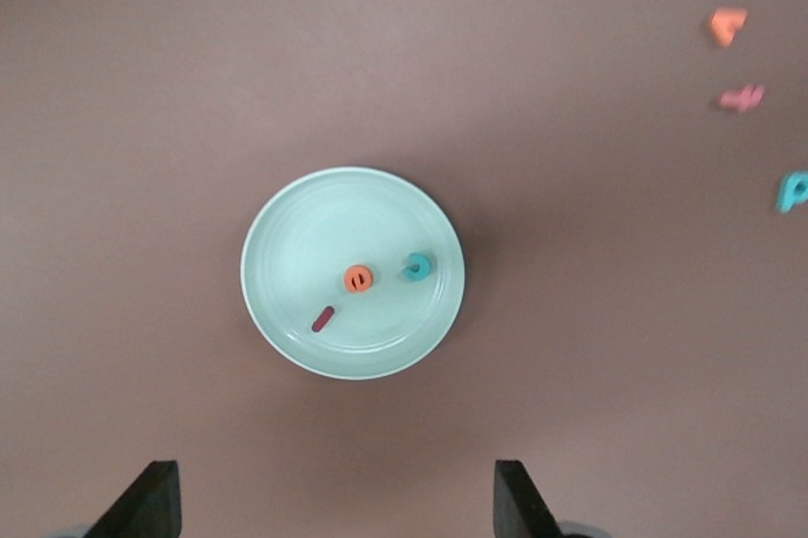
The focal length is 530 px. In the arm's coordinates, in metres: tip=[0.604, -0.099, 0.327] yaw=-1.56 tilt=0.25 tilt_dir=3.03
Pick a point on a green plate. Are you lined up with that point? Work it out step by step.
Green plate: at (342, 217)
Spot straight below the gripper: (371, 219)
Offset right in the picture ≈ -0.025 m
Offset up in the picture ≈ 0.002 m
Picture right, in the arm's axes = (cos(yaw), sin(yaw)) = (cos(-1.56), sin(-1.56)) = (0.011, -1.000)
Picture up, in the arm's axes = (-sin(yaw), cos(yaw)) = (1.000, 0.011)
Move = offset right × picture right + offset up × picture up = -0.025 × (0.011, -1.000) + 0.002 × (1.000, 0.011) = (0.002, 0.025) m
Goal = tip + move = (0.604, -0.099) + (0.002, 0.025) = (0.606, -0.074) m
Length of the move = √(0.002² + 0.025²) = 0.025 m
Lined up (within 0.02 m)? 0.025 ≥ 0.02, so no
